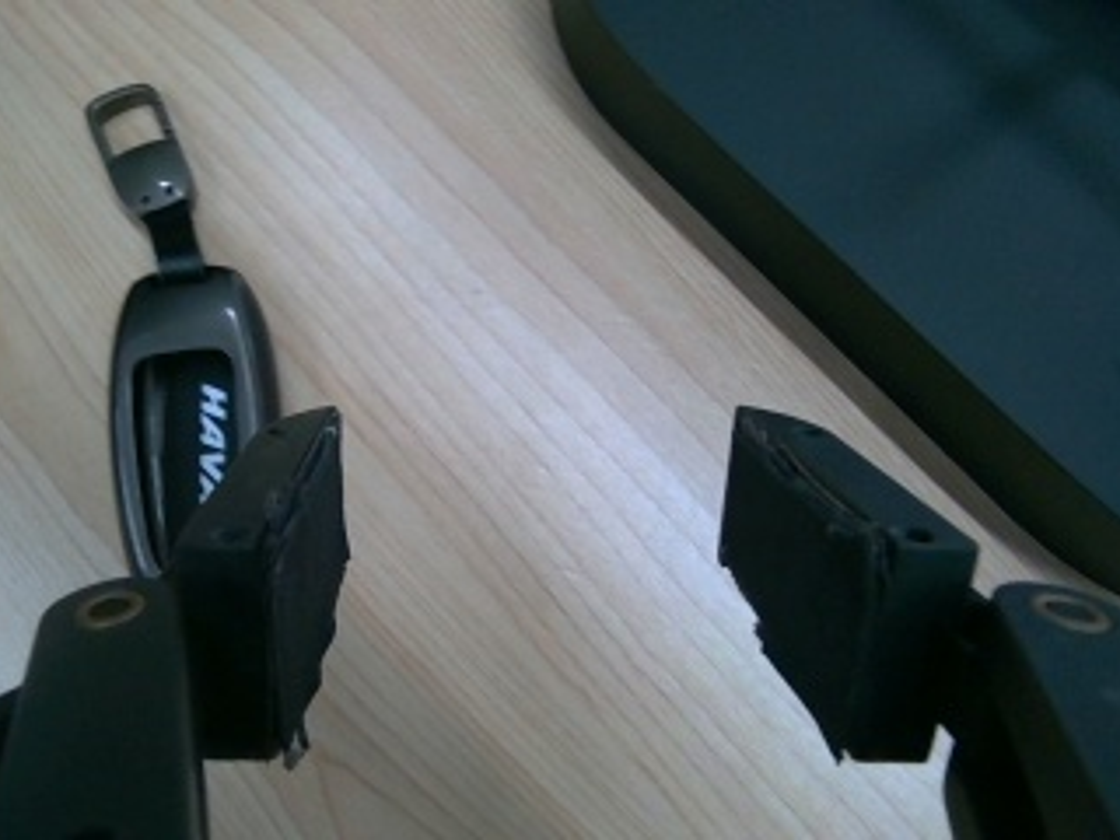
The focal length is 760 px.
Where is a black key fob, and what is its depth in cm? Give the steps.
Position in the image: (190, 355)
Edge pixels: (118, 332), (264, 322)
Apparent span = √((264 - 118)² + (332 - 322)²) = 146 px
Actual span ≈ 3.5 cm
Distance from the camera = focal length · actual span / apparent span = 760 · 3.5 / 146 = 18.2 cm
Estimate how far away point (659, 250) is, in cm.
20.7
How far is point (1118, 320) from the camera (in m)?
0.200
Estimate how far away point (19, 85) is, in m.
0.219
